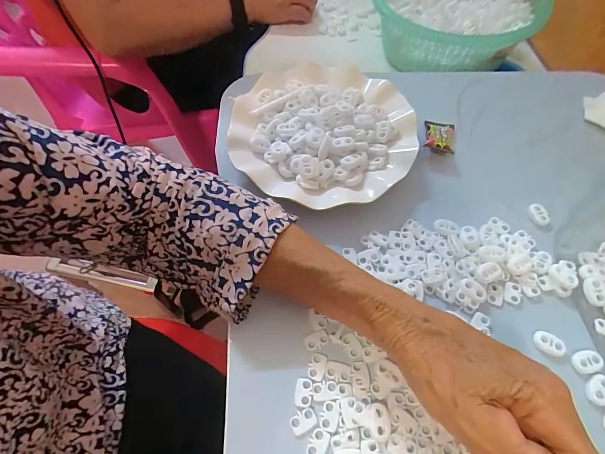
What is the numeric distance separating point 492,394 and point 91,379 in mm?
341

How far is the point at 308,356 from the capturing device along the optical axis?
0.813 ft

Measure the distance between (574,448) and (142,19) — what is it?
0.694 m

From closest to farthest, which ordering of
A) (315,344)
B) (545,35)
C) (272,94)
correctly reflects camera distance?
(315,344), (272,94), (545,35)

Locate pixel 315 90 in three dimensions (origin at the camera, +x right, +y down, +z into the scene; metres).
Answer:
(0.014, -0.147, 0.356)

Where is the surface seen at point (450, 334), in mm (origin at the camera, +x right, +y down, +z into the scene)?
(81, 59, 181)

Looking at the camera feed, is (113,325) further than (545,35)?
No

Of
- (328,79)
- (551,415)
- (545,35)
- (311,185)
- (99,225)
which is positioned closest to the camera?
(551,415)

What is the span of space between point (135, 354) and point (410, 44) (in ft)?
1.806

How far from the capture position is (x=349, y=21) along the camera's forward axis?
62.8 cm

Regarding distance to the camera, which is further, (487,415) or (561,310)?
(561,310)

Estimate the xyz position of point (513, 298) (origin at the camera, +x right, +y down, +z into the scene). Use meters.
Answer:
(0.173, 0.059, 0.271)

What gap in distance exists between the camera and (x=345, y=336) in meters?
0.254

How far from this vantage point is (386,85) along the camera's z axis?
364 mm

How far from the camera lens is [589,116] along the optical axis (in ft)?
1.216

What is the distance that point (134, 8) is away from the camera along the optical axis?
0.527 m

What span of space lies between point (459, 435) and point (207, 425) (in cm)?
30.6

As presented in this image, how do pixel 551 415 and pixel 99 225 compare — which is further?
pixel 99 225

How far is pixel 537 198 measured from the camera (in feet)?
1.050

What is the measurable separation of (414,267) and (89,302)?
1.163 ft

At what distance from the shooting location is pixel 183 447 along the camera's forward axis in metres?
0.364

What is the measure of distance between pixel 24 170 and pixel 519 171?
0.407 m

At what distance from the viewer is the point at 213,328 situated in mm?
985
